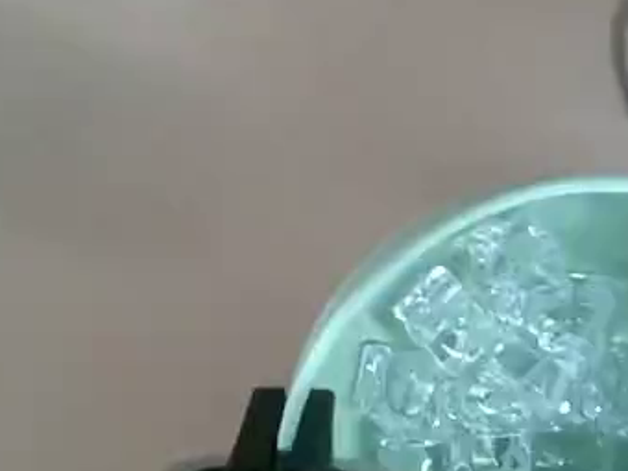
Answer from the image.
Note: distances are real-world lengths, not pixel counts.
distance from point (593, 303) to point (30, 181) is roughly 14.6 in
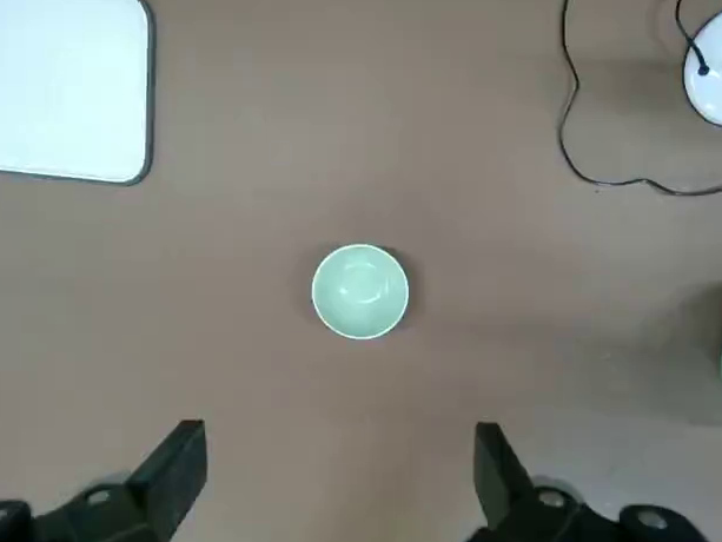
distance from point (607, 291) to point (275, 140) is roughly 18.9 in
